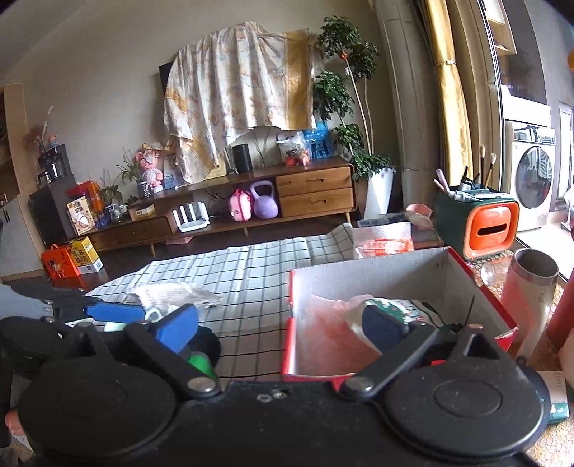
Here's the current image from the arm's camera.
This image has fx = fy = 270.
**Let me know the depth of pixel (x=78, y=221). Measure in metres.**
1.96

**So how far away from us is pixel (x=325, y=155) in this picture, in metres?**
1.98

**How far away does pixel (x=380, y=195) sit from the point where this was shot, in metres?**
1.81

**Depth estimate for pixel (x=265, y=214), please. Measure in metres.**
1.89

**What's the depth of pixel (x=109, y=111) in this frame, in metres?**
1.82

